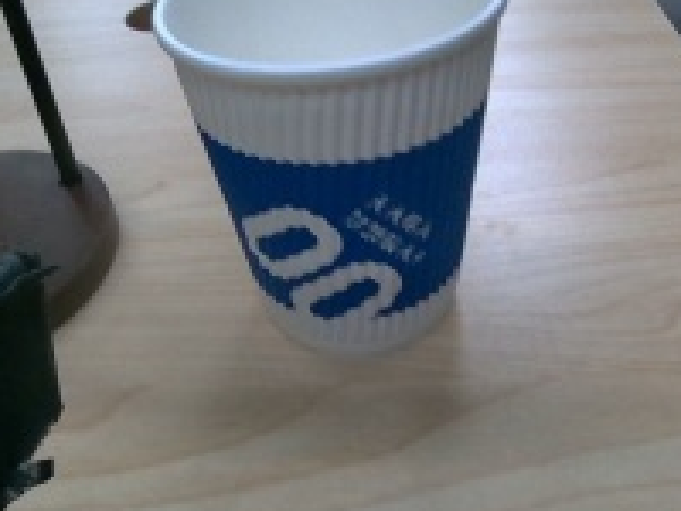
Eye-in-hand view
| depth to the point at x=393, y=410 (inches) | 7.4 |
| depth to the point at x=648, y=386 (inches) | 7.4 |
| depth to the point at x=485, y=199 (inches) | 9.9 |
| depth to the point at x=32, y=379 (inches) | 3.4 |
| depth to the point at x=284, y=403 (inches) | 7.6 |
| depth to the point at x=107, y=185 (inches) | 10.9 |
